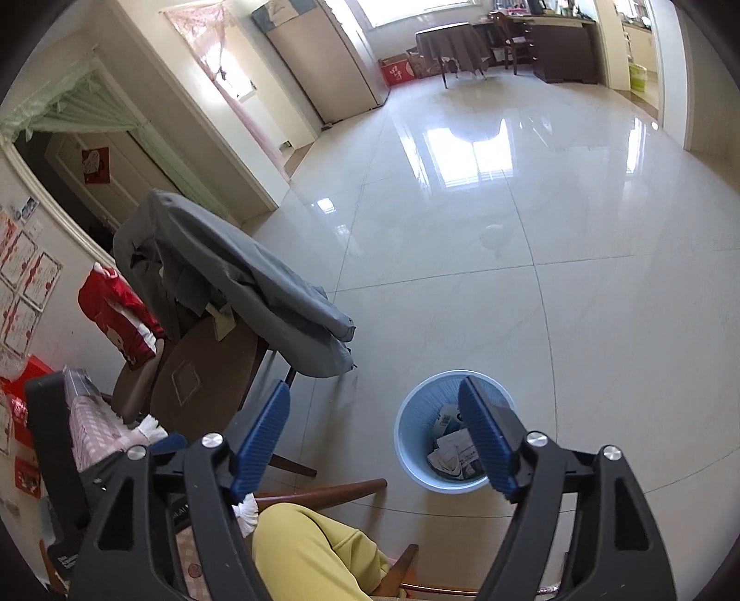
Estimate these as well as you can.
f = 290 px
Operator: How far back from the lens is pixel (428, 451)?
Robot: 62.8 centimeters
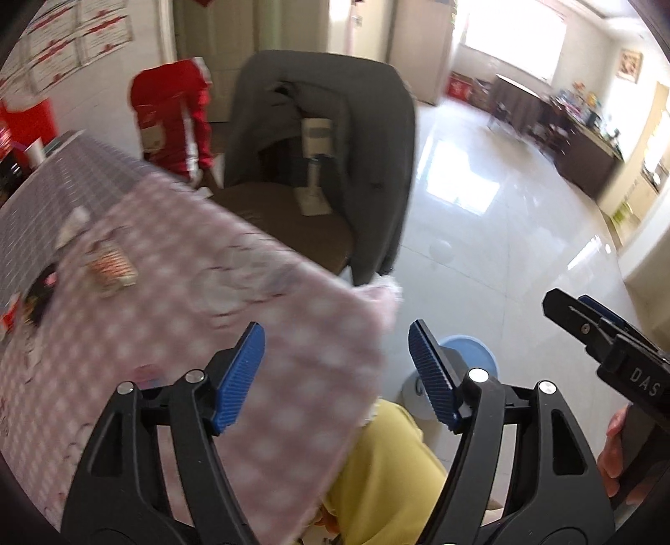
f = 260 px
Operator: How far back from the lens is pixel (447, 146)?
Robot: 188.7 centimeters
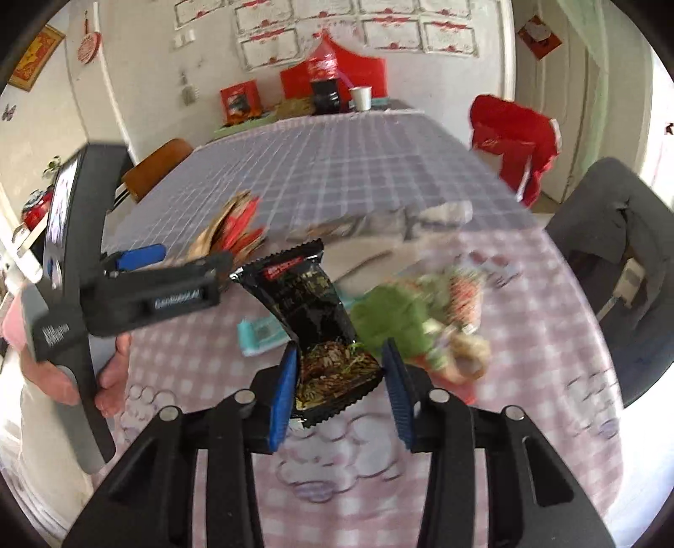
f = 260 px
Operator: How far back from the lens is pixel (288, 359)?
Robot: 9.8 centimeters
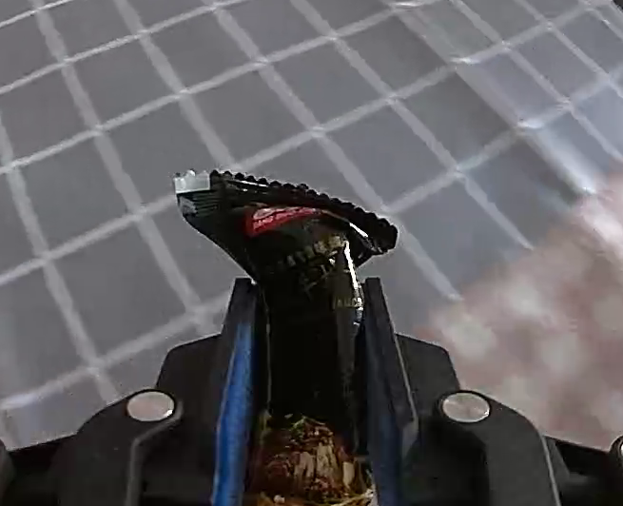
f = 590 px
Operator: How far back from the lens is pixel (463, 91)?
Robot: 21.6 centimeters
